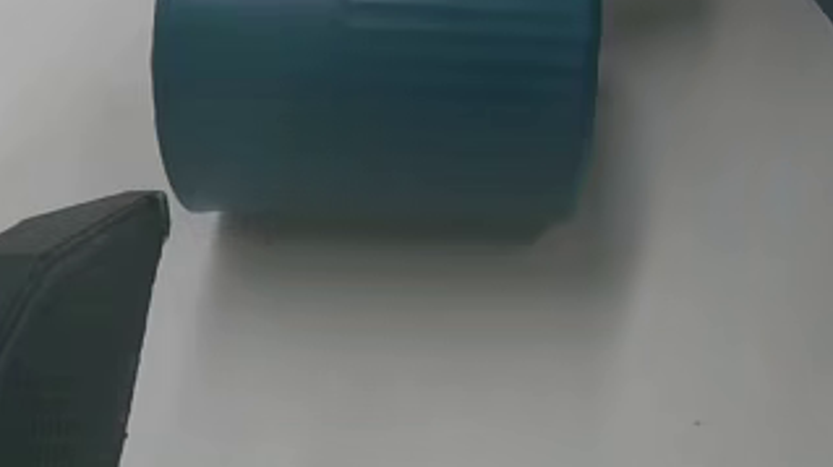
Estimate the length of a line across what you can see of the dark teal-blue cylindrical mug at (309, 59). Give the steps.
True span ≈ 10.4 cm
Endpoints: (154, 51), (597, 74)
Span in the image = sqrt((597 - 154)^2 + (74 - 51)^2) = 444 px
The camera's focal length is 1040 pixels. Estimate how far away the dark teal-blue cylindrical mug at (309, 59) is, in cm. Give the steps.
Distance from the camera = focal length * true span / span in the image = 1040 * 10.4 / 444 = 24.4 cm
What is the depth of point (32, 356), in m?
0.07
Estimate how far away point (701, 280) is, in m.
0.28
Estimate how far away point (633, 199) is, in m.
0.29
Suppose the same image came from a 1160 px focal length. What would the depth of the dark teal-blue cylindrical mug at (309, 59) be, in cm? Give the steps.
Distance from the camera = focal length * true span / span in the image = 1160 * 10.4 / 444 = 27.2 cm
